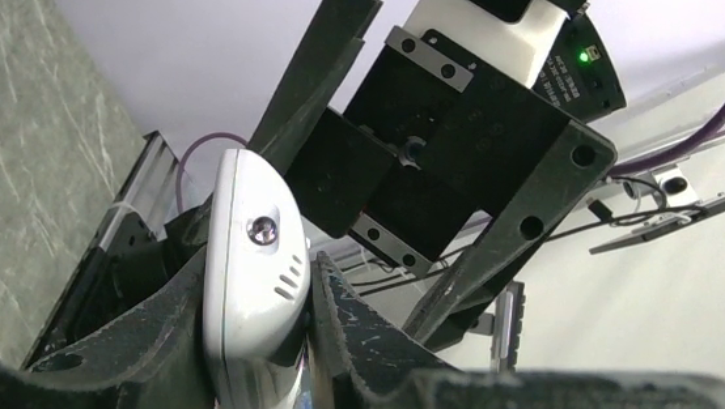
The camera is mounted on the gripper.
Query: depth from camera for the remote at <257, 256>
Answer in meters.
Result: About 0.104 meters
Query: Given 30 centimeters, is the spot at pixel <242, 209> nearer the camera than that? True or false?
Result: True
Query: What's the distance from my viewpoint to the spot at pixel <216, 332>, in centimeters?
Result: About 9.8 centimeters
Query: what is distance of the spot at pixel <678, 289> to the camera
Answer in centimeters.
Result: About 109.9 centimeters
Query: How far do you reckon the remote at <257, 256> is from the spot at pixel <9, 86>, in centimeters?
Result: About 48.8 centimeters
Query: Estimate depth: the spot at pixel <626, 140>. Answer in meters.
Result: About 0.870 meters
